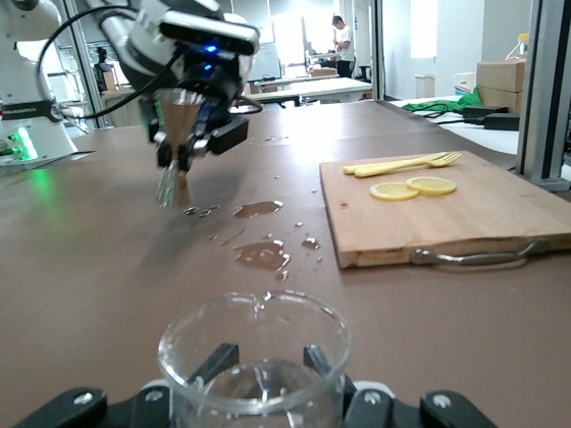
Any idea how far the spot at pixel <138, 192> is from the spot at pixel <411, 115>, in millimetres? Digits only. 829
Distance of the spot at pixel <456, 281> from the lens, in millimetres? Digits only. 304
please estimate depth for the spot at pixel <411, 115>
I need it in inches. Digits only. 45.5
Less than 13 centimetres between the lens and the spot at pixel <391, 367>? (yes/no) no
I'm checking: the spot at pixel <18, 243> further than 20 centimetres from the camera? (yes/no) yes
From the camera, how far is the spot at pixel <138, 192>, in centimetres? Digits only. 66.3
